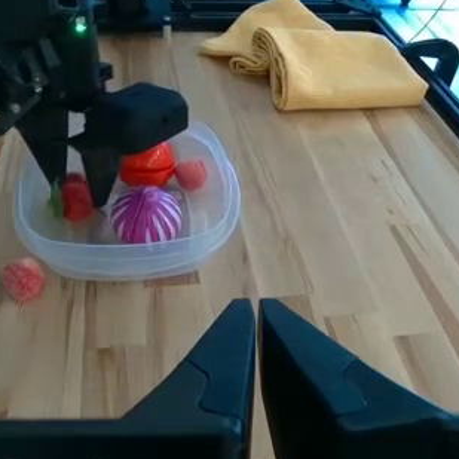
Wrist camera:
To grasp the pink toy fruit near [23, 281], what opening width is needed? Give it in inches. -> 1.1 inches
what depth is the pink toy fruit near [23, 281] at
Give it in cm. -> 35.0 centimetres
